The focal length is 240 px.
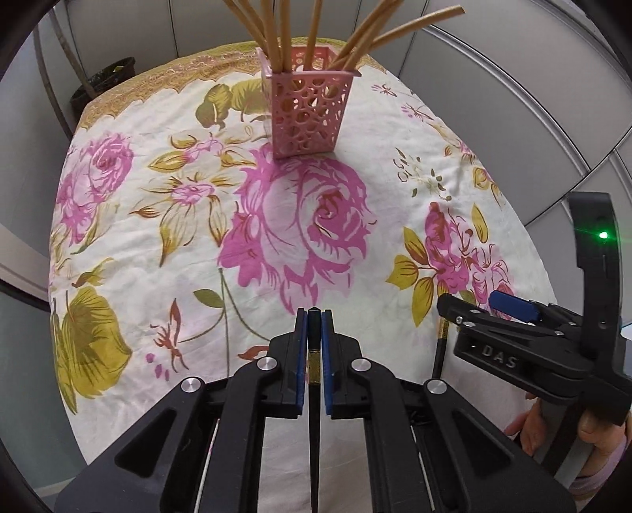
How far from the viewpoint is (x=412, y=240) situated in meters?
0.216

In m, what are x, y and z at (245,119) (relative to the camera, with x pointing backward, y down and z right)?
(-0.255, -0.170, -0.086)

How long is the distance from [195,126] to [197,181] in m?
0.097

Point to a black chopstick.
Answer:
(315,379)

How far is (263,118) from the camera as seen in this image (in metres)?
0.259

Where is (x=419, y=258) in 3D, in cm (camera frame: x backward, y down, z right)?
(-20.9, 0.0, 9.4)

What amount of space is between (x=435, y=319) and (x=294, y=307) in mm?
119

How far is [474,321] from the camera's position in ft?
0.400

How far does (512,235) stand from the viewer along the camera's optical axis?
236 millimetres

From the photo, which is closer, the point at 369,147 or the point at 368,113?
the point at 369,147

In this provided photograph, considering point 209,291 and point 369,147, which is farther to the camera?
point 369,147

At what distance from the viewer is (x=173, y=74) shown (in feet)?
0.920

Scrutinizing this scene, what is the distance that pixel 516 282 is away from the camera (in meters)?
0.211

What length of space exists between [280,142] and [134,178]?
6.73 inches

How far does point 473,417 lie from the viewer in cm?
4.2

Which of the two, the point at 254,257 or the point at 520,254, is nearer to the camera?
the point at 254,257

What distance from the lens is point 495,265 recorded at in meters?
0.217

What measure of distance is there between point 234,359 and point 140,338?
0.082m
